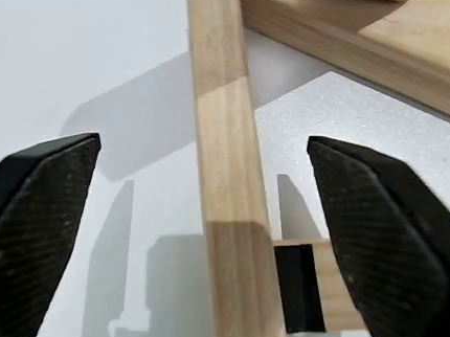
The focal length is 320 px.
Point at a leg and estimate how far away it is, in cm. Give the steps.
Position in the image: (226, 179)
Opposite edges: (199, 173), (260, 167)
Size in the image = sqrt((260 - 199)^2 + (173 - 167)^2) = 61 px
True size: about 2.0 cm
Distance from the camera = focal length * true size / size in the image = 320 * 2.0 / 61 = 10.5 cm
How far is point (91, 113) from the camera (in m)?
0.163
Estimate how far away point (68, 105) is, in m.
0.167
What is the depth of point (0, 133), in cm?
17.2
